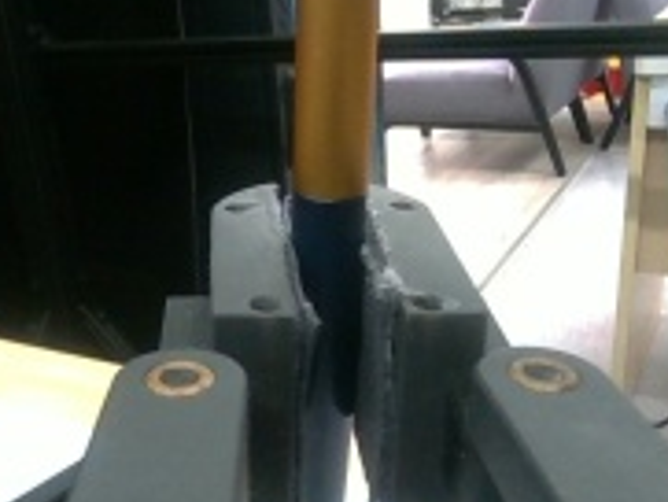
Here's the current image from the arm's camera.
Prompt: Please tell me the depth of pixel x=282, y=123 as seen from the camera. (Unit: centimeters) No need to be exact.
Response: 151

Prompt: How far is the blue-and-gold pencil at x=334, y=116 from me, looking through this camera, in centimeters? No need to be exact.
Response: 9

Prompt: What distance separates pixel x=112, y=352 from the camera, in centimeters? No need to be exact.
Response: 153

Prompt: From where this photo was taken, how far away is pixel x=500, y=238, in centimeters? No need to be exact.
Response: 268

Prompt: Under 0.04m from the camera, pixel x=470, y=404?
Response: no

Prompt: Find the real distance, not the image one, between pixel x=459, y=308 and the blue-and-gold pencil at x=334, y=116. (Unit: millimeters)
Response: 27

